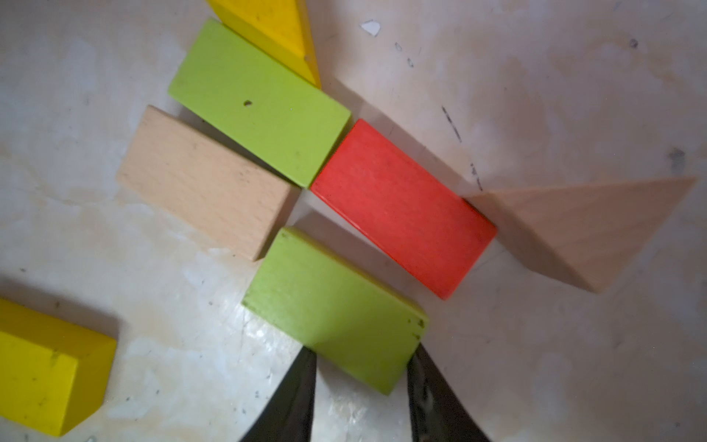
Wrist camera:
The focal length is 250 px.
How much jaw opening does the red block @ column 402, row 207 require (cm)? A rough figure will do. 3 cm
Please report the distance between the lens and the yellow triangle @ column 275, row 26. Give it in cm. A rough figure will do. 7 cm
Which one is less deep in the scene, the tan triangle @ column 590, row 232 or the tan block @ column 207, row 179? the tan triangle
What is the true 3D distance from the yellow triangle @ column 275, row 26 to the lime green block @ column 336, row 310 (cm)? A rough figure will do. 9 cm
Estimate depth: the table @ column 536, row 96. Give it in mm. 98 mm
